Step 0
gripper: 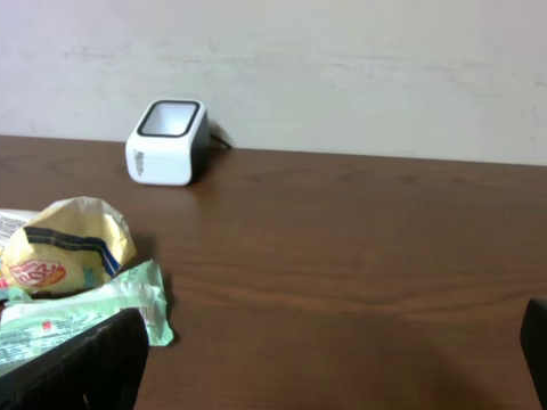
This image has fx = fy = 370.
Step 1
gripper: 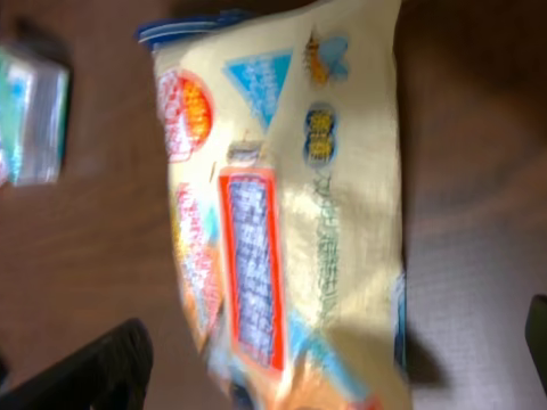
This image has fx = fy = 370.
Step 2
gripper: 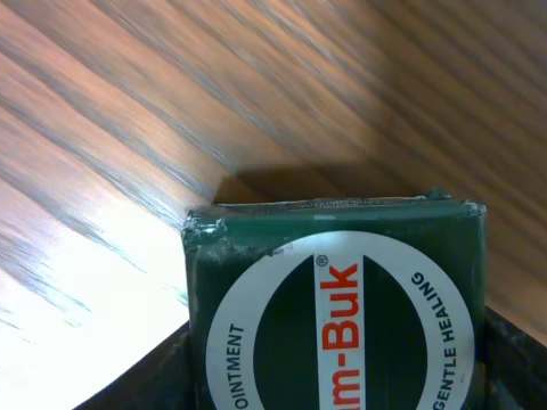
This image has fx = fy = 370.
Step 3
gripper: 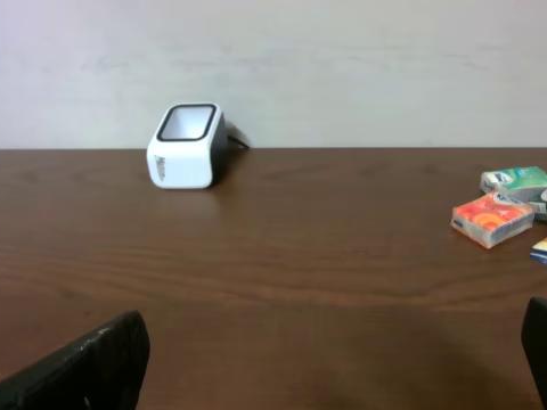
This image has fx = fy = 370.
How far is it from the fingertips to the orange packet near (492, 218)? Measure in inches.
roughly 13.1 inches
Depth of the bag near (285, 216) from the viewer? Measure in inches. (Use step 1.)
It's roughly 5.7 inches from the lens.
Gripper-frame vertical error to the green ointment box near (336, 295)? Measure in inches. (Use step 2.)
You need 1.0 inches up.
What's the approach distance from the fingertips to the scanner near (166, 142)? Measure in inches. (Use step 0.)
I'd say 15.4 inches.
